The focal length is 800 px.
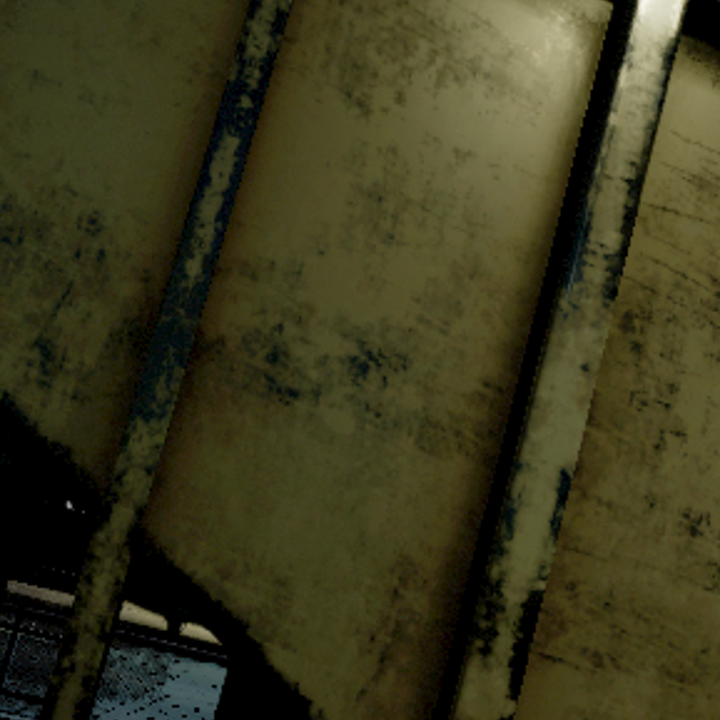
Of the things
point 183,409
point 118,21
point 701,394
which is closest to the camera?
point 183,409

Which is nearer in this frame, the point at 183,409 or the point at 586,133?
the point at 183,409

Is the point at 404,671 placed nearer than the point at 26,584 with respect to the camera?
Yes

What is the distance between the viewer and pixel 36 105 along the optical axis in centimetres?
163

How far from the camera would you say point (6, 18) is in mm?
1655

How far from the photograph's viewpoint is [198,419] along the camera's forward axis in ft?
5.20

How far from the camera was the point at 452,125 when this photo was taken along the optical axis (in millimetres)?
1865

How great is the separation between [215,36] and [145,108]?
22cm

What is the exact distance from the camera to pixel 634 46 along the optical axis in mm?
1927

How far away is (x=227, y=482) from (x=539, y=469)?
2.11 feet

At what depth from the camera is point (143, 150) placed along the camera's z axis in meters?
1.67

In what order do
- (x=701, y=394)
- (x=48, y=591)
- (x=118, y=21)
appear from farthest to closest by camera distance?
(x=48, y=591) > (x=701, y=394) > (x=118, y=21)

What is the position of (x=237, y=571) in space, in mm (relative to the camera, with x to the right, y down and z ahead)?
(-247, 429, 1539)

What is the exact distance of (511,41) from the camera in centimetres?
195

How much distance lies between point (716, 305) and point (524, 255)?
482 mm

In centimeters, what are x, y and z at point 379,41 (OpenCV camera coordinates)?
(3, -66, 186)

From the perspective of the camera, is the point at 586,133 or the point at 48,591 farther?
the point at 48,591

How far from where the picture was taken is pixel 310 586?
1570mm

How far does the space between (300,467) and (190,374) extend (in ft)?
0.95

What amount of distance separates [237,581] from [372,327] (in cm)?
60

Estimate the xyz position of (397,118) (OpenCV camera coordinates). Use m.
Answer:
(0.07, -0.49, 1.83)

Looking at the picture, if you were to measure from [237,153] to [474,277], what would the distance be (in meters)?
0.56

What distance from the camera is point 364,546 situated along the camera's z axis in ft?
5.31
